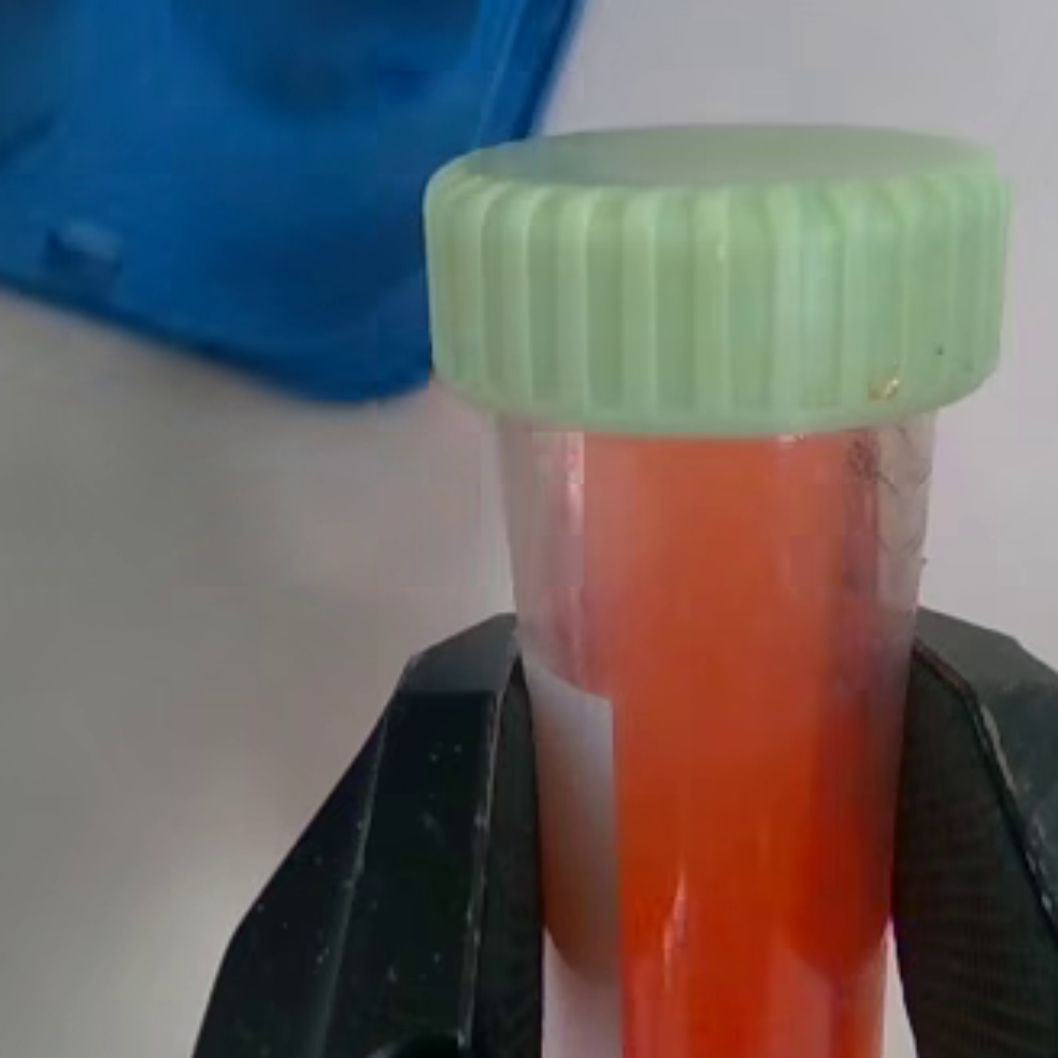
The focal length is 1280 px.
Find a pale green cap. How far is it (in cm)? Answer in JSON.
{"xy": [666, 279], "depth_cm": 6.3}
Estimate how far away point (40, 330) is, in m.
0.155
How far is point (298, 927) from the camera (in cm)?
6.4
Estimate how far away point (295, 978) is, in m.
0.062
